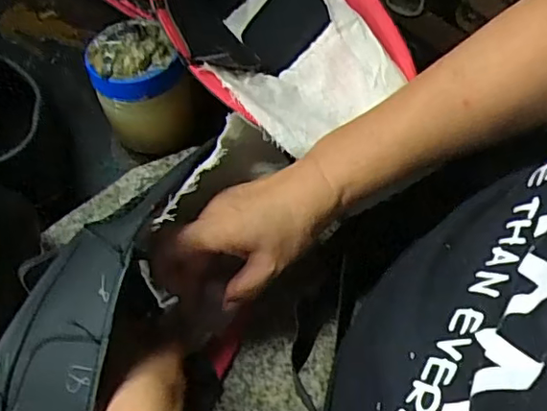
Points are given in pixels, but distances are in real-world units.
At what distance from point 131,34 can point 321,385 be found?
0.975 feet

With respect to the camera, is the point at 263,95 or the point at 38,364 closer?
the point at 38,364

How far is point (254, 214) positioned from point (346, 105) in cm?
13.0

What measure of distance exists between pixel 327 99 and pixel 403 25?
0.961 meters

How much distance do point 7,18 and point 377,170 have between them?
0.463 meters

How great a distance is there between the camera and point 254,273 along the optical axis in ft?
1.238

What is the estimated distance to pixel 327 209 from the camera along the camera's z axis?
365 mm

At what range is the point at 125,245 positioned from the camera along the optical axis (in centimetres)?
32.8

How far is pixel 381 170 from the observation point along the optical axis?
357 millimetres

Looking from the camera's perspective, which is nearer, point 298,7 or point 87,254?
point 87,254

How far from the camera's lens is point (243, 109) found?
427 millimetres

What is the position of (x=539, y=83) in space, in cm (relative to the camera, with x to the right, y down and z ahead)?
(14.8, -6.8, 32.1)

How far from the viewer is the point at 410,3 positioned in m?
1.287

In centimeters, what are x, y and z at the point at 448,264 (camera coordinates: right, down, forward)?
(8.6, 2.9, 28.2)

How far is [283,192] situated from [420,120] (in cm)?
9.5

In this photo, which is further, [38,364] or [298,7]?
[298,7]

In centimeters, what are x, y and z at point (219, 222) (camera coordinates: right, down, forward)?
(-3.4, 1.1, 36.4)

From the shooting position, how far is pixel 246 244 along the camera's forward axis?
366 mm

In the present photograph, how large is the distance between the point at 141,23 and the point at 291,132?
0.158 m

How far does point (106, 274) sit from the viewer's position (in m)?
0.328

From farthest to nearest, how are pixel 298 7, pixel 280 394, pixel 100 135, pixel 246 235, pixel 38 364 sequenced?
pixel 100 135, pixel 298 7, pixel 280 394, pixel 246 235, pixel 38 364

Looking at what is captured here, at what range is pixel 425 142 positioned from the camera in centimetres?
34.9

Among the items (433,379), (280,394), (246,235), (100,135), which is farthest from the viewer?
(100,135)
